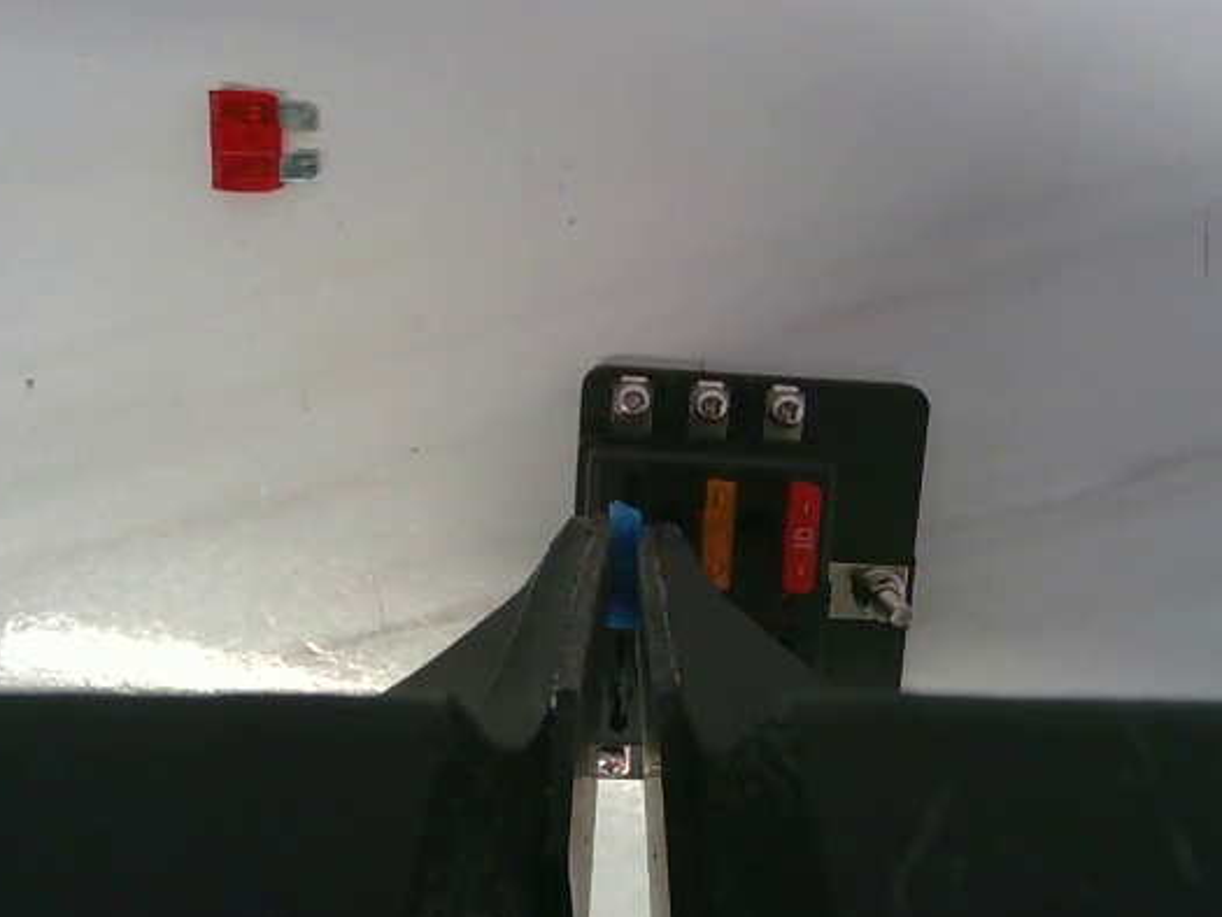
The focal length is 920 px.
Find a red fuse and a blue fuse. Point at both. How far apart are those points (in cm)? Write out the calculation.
Red fuse: at (806, 496), depth ≈ 17.6 cm
Blue fuse: at (624, 517), depth ≈ 14.4 cm
Gap across the image ≈ 3.4 cm
Depth gap = 17.6 - 14.4 = 3.2 cm
Straight-line distance = sqrt(gap across the image^2 + depth gap^2) = sqrt(3.4^2 + 3.2^2) = 4.7 cm
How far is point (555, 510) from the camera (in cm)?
19.1
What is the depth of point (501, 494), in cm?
18.9
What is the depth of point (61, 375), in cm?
18.0
